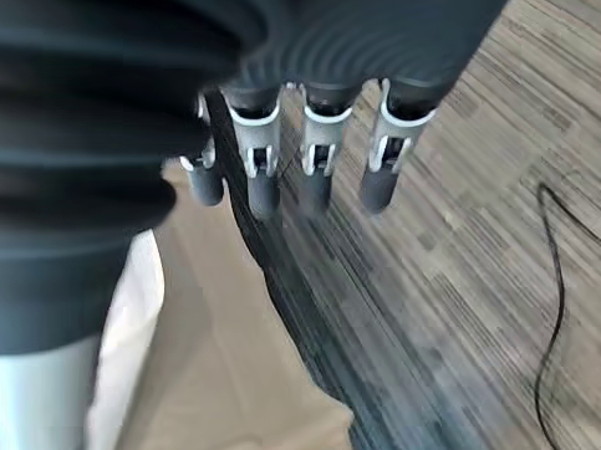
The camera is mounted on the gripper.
is pixel [176, 444] more distant from the lens than pixel [91, 228]
(Y/N)
Y

Can you tell me whether pixel [111, 245] or pixel [248, 322] is closer to the camera?
pixel [111, 245]

Does the camera see pixel [195, 113] at a greater distance than pixel [497, 128]? (Y/N)
N

